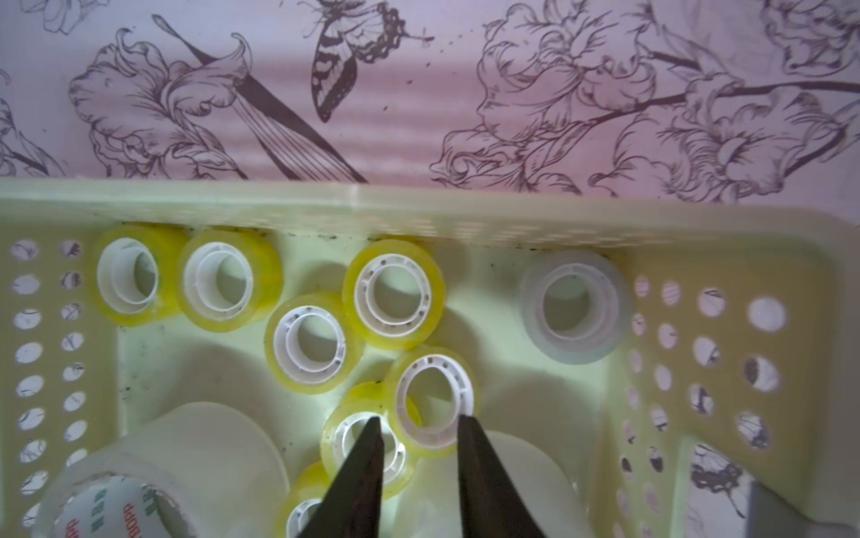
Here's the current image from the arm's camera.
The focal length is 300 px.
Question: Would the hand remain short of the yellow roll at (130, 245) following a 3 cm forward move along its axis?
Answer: yes

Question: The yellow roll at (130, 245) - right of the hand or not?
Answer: no

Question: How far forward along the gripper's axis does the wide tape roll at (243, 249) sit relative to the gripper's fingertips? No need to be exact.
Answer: 7 cm

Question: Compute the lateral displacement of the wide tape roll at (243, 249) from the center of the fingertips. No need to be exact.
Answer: left: 9 cm

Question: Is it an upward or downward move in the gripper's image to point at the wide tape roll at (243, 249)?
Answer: up

